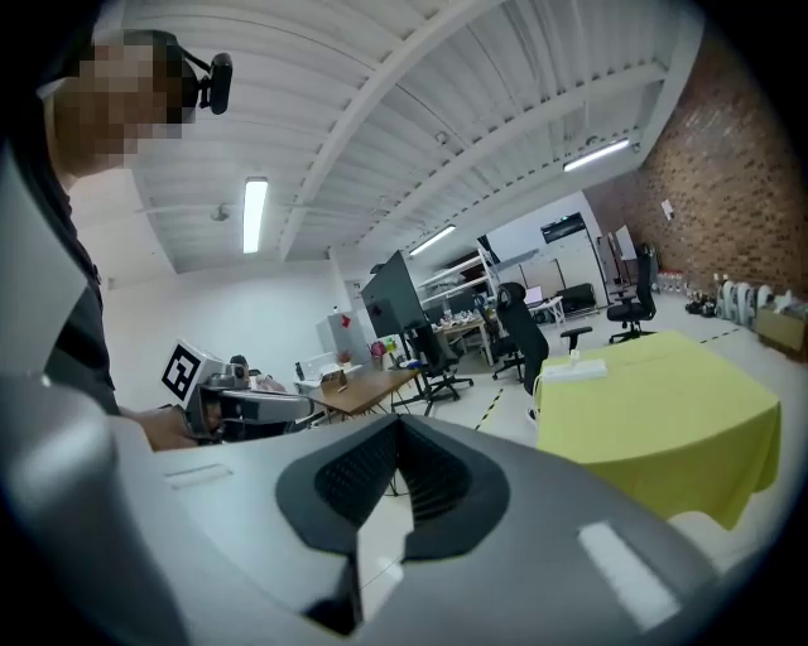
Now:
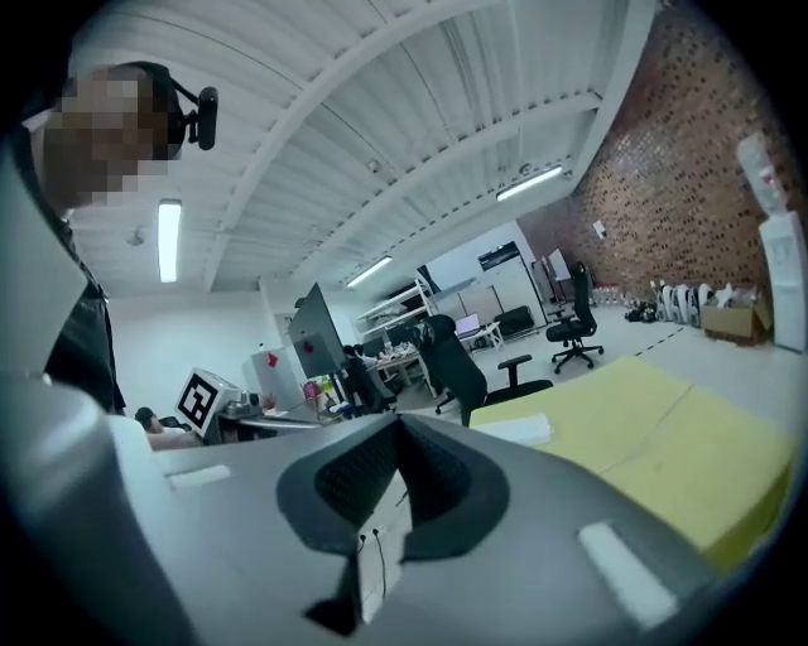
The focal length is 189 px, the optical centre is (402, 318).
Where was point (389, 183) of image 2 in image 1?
[456, 154]
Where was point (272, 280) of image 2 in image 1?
[340, 249]
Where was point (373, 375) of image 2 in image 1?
[439, 337]
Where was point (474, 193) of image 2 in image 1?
[539, 162]
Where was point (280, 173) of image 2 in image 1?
[354, 149]
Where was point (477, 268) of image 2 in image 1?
[540, 239]
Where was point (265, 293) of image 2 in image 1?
[336, 261]
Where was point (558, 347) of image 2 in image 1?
[617, 327]
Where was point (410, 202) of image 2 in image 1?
[476, 171]
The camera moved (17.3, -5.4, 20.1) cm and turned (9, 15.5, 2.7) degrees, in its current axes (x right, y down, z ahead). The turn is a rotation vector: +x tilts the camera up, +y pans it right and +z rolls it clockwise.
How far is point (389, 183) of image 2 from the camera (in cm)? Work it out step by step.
Match in image 1: (456, 154)
Lens distortion: too large to triangulate
Estimated depth: about 209.7 cm
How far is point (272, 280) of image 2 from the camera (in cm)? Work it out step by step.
Match in image 1: (340, 249)
Lens distortion: too large to triangulate
Estimated depth: about 294.0 cm
